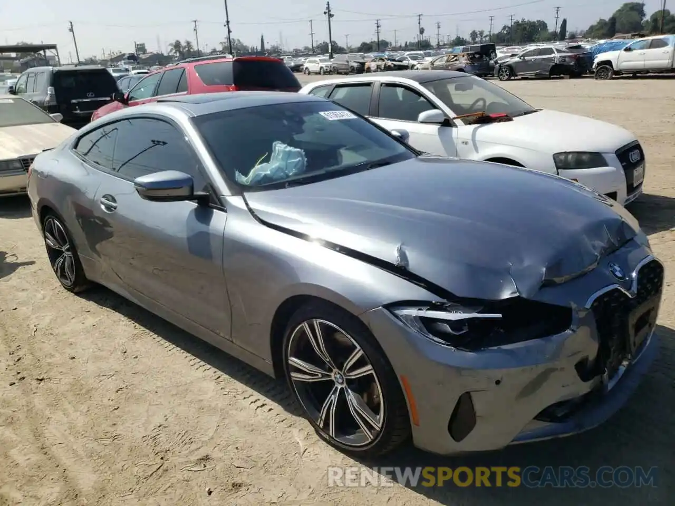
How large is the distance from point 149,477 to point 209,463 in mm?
272

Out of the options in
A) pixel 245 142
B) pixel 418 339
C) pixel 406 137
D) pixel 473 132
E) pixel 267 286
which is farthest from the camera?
pixel 473 132

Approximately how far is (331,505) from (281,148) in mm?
1971

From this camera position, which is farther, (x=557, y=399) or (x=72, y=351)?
(x=72, y=351)

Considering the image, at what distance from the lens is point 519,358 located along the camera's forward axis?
84.8 inches

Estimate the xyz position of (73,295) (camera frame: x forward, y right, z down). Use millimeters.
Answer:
(4883, -2205, 358)

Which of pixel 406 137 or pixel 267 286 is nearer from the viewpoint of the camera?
pixel 267 286

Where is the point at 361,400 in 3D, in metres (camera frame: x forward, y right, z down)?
(2.57, 0.11, 0.65)

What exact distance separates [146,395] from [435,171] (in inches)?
83.0

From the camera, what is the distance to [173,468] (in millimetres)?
2752

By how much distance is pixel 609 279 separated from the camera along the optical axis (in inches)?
96.0

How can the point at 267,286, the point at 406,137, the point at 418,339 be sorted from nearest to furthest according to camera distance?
the point at 418,339 → the point at 267,286 → the point at 406,137

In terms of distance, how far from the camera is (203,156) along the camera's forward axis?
3271 mm

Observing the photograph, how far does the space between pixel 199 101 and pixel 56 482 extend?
236 centimetres

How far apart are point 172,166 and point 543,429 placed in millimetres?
2463

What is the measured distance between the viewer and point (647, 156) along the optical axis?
8742mm

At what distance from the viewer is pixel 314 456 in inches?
108

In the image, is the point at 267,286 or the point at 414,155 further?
the point at 414,155

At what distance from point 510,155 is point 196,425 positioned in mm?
4020

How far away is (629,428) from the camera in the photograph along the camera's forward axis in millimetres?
2748

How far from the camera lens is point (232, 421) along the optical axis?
3.07m

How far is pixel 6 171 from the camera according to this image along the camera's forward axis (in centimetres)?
761

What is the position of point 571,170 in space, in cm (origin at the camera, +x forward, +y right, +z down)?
(544, 218, -77)
